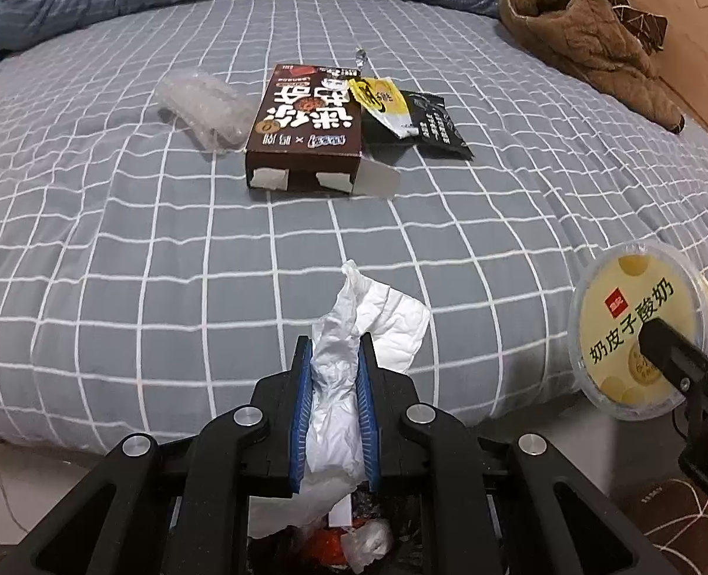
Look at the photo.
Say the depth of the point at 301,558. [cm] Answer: 49.0 cm.
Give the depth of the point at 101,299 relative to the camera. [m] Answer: 0.208 m.
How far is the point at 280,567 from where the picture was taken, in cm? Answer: 38.9 cm.
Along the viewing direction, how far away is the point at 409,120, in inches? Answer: 13.6 in.
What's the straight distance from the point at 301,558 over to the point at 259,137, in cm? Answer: 63.0 cm.
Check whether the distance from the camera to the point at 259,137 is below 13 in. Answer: Yes.
